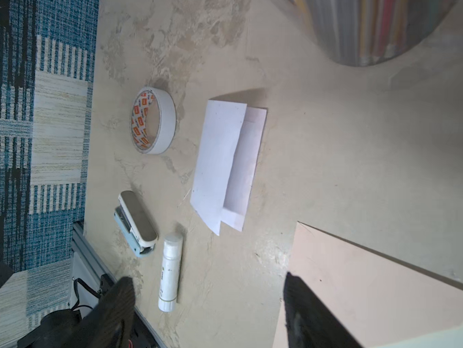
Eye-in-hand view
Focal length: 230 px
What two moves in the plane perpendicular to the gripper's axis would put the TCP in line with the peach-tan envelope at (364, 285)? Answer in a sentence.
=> It's 11.8 centimetres to the right and 6.9 centimetres down in the gripper's frame.
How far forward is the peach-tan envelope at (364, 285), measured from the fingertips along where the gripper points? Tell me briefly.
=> Still 5.3 centimetres.
